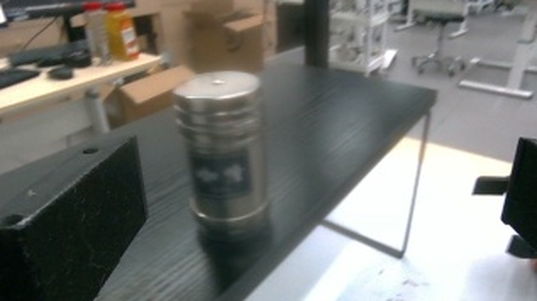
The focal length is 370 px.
Say the depth of the can at x=221, y=156. A rough figure will do. -> Looking through the camera, the can at x=221, y=156 is about 0.17 m away.
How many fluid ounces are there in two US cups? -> Two US cups contain 16 US fluid ounces.
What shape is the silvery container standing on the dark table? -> It is roughly cylindrical, with ridged bands near the top.
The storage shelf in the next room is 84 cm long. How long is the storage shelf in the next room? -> 84 cm
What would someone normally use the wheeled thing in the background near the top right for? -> Sitting on
What gripper opening do I need for the can at x=221, y=156? A rough figure will do. -> The breadth of the can at x=221, y=156 is about 0.03 m.
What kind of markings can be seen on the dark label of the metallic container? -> The dark label has pale, blurry marks on it.
Give me a length estimate for the can at x=221, y=156. A rough figure will do. -> The true length of the can at x=221, y=156, not its pixel size, is 0.08 m.
